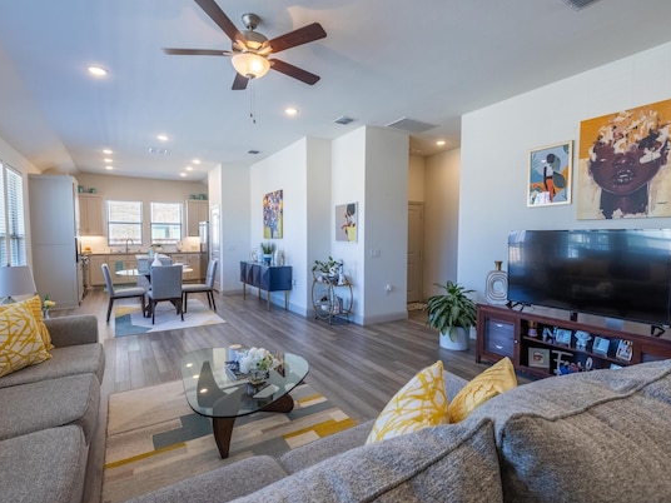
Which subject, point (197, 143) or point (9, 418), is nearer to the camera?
point (9, 418)

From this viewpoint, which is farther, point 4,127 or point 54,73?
point 4,127

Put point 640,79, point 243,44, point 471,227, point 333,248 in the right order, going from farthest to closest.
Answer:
point 333,248
point 471,227
point 640,79
point 243,44

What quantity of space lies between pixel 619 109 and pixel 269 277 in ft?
15.7

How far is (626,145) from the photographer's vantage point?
292cm

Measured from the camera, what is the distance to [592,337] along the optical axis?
2805 mm

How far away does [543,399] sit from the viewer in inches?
30.5

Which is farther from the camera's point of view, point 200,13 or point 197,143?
point 197,143

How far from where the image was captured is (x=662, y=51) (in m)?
2.74

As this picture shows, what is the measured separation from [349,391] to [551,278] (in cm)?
200

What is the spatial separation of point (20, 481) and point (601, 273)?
357 cm

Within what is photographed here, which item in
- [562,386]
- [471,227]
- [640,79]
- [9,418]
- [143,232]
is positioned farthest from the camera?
[143,232]

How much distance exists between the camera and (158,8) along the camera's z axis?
234 centimetres

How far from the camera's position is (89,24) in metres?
2.49

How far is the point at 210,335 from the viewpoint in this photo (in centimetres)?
449

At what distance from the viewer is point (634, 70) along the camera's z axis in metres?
2.89

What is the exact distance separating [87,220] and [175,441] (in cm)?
823

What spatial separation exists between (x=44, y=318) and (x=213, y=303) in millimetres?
3261

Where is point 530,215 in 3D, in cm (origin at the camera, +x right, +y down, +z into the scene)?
(200, -36, 361)

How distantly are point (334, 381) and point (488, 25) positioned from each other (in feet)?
9.93

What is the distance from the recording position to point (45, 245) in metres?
5.93

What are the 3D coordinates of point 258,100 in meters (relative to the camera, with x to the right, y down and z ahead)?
(-0.86, -1.68, 3.91)

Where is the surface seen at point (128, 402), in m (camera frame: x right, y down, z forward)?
(-1.61, 1.17, 2.68)
